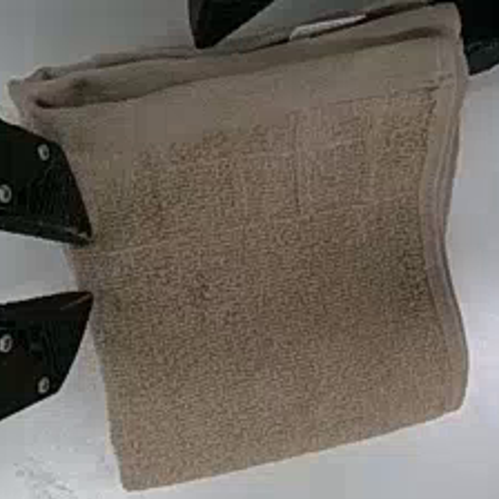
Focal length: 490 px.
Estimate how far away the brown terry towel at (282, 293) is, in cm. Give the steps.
Actual size ≈ 18.7 cm
Endpoints: (232, 45), (314, 451)
Apparent size = √((314 - 232)² + (451 - 45)²) = 414 px
Distance from the camera = focal length · actual size / apparent size = 490 · 18.7 / 414 = 22.1 cm
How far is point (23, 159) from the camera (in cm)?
15.2
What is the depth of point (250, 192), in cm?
21.6
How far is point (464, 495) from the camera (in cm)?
32.8
